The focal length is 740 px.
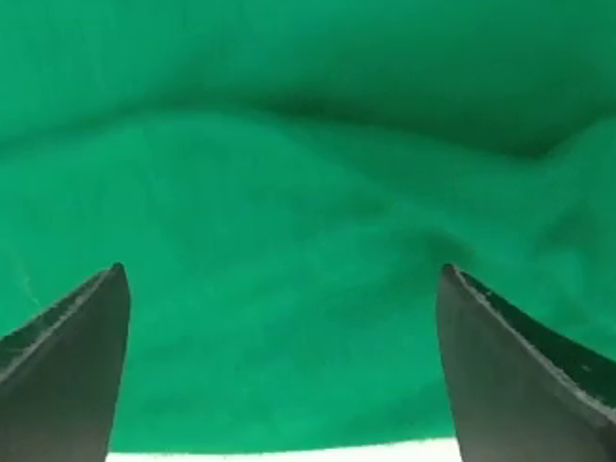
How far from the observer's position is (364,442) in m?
0.240

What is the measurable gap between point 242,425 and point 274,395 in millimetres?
18

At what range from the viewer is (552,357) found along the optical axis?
0.099 meters

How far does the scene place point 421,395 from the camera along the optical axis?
0.752 ft

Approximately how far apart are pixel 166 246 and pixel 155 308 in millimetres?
23

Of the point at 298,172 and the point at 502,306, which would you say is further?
the point at 298,172

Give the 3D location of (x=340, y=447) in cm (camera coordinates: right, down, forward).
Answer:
(1.0, 7.0, 24.4)

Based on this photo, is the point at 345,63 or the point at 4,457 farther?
the point at 345,63

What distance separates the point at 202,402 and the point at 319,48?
0.126m

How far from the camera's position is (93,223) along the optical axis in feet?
0.811

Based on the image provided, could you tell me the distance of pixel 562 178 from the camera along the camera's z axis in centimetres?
19.9

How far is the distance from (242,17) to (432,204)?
0.254 ft

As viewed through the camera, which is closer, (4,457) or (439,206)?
(4,457)

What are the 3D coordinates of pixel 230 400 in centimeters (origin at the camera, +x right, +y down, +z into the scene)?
(-2.6, 5.7, 25.1)

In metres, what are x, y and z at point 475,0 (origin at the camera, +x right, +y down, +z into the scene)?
(0.044, -0.061, 0.192)

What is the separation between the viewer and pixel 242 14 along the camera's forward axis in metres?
0.212

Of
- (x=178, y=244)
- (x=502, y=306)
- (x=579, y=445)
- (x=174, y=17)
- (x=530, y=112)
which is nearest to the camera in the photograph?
(x=579, y=445)

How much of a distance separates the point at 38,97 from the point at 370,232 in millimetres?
119

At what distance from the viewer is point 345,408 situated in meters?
0.238

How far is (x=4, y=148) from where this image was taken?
25.0cm

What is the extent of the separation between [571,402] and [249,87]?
0.154m

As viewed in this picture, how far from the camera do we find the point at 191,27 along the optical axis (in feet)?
0.714

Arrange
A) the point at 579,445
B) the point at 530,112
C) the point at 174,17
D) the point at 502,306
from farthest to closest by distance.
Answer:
the point at 174,17
the point at 530,112
the point at 502,306
the point at 579,445
